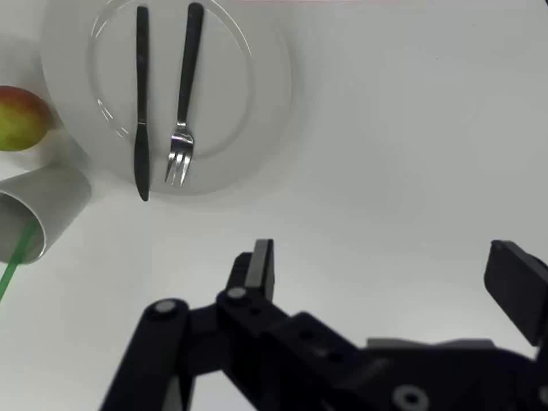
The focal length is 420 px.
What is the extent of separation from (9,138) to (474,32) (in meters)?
0.475

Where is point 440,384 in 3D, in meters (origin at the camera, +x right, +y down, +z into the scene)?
(0.035, 0.038, 0.086)

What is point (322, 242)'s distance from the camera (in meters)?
0.517

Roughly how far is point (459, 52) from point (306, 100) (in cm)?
16.0

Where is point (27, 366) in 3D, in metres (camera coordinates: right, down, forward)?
(-0.377, 0.247, 0.677)

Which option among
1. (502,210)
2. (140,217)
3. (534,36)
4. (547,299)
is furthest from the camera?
(140,217)

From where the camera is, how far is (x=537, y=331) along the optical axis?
0.419 feet

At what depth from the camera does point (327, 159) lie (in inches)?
18.44

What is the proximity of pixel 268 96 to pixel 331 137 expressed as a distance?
0.081 meters

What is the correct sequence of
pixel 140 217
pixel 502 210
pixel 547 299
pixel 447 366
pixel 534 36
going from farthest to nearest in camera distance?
pixel 140 217 > pixel 502 210 > pixel 534 36 > pixel 547 299 > pixel 447 366

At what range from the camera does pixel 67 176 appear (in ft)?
1.619

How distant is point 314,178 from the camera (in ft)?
1.577

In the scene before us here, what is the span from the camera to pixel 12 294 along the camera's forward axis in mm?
614

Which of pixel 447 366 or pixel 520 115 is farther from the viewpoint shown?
pixel 520 115

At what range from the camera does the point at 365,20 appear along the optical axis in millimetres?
402

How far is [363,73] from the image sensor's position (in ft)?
1.388

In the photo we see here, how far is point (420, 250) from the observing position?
0.508 m

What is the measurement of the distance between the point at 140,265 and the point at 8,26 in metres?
0.300

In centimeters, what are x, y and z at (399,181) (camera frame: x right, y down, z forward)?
(14.4, -2.7, 47.1)

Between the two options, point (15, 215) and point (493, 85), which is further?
point (15, 215)

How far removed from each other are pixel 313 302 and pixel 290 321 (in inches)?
18.74

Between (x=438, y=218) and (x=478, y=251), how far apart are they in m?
0.072
